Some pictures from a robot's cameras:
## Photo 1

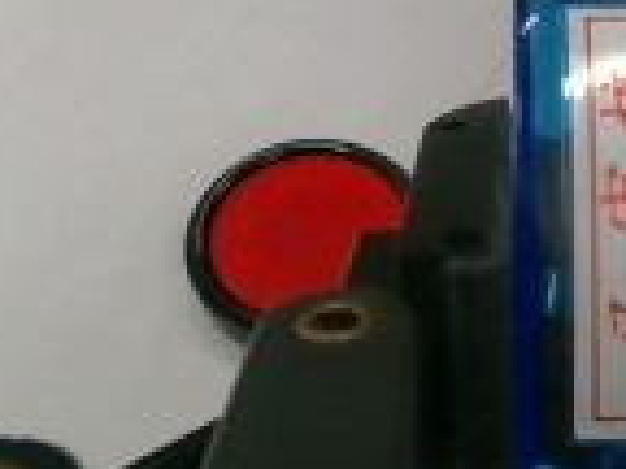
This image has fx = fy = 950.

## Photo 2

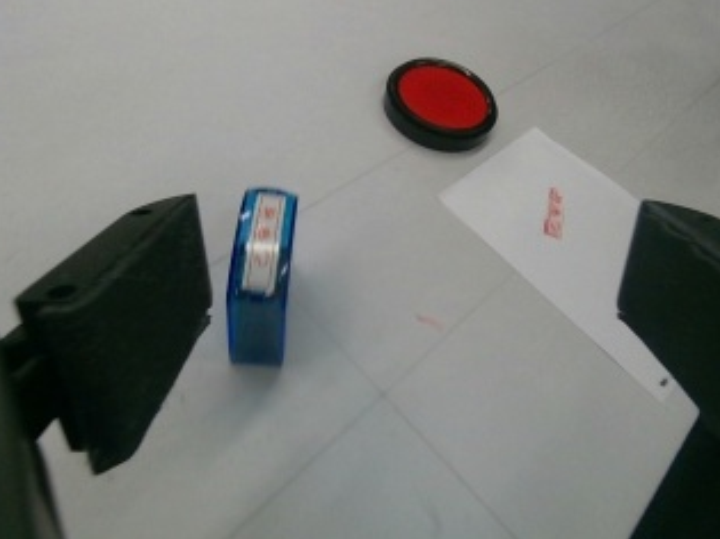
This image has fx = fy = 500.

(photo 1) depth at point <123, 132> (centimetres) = 32.1
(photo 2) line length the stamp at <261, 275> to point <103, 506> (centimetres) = 9.2
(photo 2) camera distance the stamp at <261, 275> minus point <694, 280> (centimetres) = 8.4
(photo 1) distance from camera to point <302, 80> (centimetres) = 32.5
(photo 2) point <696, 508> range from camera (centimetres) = 21.8
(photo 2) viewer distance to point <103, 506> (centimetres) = 16.5
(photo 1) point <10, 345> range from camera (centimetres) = 28.1
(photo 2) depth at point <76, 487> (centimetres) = 16.6
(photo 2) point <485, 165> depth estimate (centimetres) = 28.6
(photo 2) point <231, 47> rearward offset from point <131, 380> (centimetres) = 22.4
